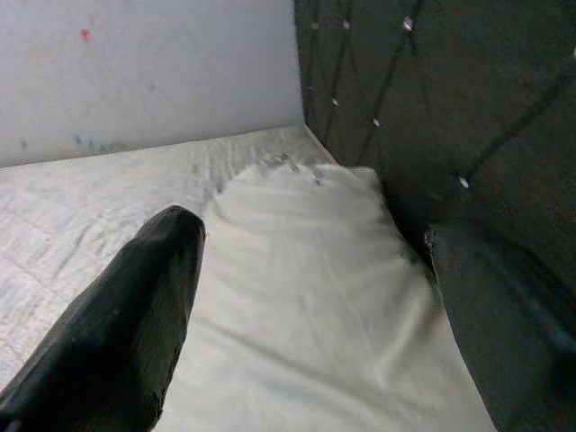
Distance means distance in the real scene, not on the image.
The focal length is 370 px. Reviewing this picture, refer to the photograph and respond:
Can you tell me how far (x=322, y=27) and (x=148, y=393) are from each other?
3.245 ft

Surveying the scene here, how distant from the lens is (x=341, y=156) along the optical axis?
951 millimetres

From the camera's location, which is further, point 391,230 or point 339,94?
point 339,94

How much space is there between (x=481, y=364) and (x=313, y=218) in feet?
1.200

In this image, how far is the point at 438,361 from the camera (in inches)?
10.80

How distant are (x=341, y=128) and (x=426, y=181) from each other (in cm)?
40.9

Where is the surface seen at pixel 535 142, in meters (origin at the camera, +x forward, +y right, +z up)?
(0.334, 0.228, 0.064)

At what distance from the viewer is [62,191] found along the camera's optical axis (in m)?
1.053

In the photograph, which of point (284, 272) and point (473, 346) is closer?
point (473, 346)

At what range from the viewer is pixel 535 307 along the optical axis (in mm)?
64

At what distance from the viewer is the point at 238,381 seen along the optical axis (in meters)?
0.279

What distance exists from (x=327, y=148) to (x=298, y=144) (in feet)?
0.388

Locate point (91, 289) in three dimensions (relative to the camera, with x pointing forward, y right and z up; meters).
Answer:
(0.063, -0.034, -0.013)

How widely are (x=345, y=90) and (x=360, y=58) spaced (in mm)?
126

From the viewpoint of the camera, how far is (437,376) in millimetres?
262

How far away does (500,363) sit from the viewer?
0.240 ft

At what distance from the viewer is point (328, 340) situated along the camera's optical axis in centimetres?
29.2

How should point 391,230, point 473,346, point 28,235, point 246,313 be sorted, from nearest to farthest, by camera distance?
1. point 473,346
2. point 246,313
3. point 391,230
4. point 28,235

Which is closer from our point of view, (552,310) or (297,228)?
(552,310)

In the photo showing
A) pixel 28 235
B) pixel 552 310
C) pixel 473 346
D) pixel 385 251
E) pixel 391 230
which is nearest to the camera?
pixel 552 310

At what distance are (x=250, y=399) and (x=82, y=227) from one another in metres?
0.733

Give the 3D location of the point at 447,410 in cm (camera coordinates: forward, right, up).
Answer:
(24.0, 10.5, -13.0)

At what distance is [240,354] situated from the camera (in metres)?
0.296
